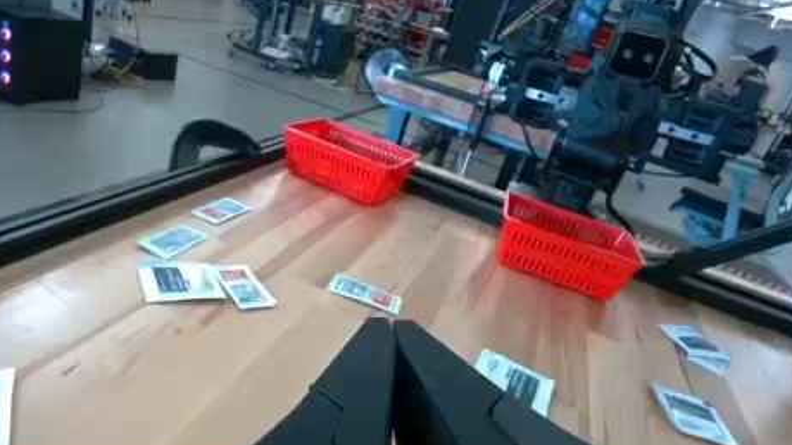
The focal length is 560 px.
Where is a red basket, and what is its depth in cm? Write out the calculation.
Pixel: (337, 156)
Edge pixels: (285, 135), (403, 183)
Size in the image = √((403 − 285)² + (183 − 135)²) = 127 px
True size ≈ 15.6 cm
Distance from the camera = focal length × true size ÷ size in the image = 560 × 15.6 ÷ 127 = 68.8 cm
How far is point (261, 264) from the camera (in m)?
0.47
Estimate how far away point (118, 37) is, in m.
3.59
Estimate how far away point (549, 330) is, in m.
0.50
